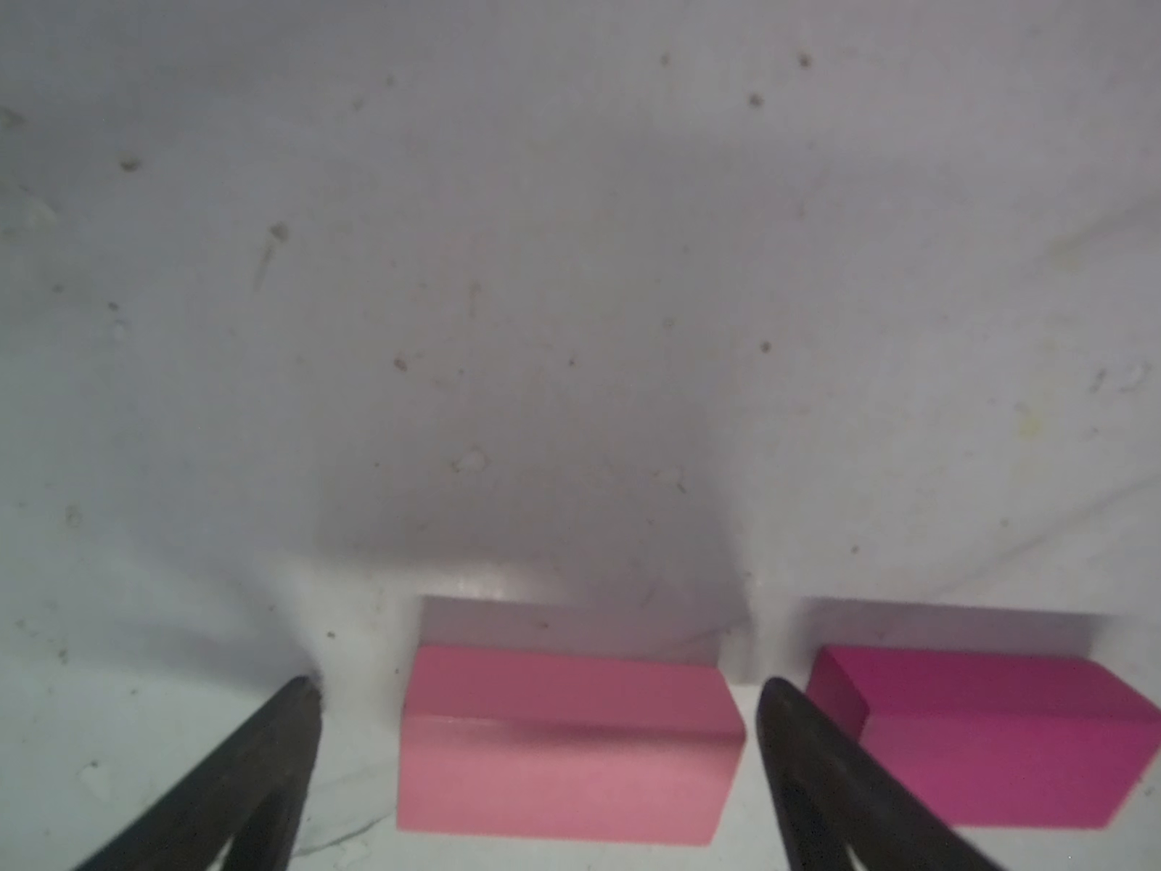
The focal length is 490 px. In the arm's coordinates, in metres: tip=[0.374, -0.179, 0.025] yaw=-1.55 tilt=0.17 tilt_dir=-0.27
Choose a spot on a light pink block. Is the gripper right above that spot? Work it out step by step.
Light pink block: at (569, 741)
Where the gripper would land: (544, 705)
Gap right in the picture ≈ 0.004 m
Gap up in the picture ≈ 0.004 m
Picture right, in the arm's axes = (cos(yaw), sin(yaw)) = (cos(-1.55), sin(-1.55)) = (0.021, -1.000)
Picture up, in the arm's axes = (-sin(yaw), cos(yaw)) = (1.000, 0.021)
Move = gap right · picture right + gap up · picture up = 0.004 · (0.021, -1.000) + 0.004 · (1.000, 0.021) = (0.004, -0.004) m
New position = tip + move = (0.374, -0.179) + (0.004, -0.004) = (0.378, -0.183) m
Distance to move = √(0.004² + (-0.004)²) = 0.006 m
Lined up (within 0.02 m)? 0.006 < 0.02, so yes
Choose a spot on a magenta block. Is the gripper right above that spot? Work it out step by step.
Magenta block: at (983, 737)
Where the gripper would land: (544, 705)
Gap right in the picture ≈ 0.079 m
Gap up in the picture ≈ 0.000 m
Picture right, in the arm's axes = (cos(yaw), sin(yaw)) = (cos(-1.55), sin(-1.55)) = (0.021, -1.000)
Picture up, in the arm's axes = (-sin(yaw), cos(yaw)) = (1.000, 0.021)
Move = gap right · picture right + gap up · picture up = 0.079 · (0.021, -1.000) + 0.000 · (1.000, 0.021) = (0.002, -0.079) m
New position = tip + move = (0.374, -0.179) + (0.002, -0.079) = (0.376, -0.258) m
Distance to move = √(0.002² + (-0.079)²) = 0.079 m
Lined up (within 0.02 m)? 0.079 ≥ 0.02, so no
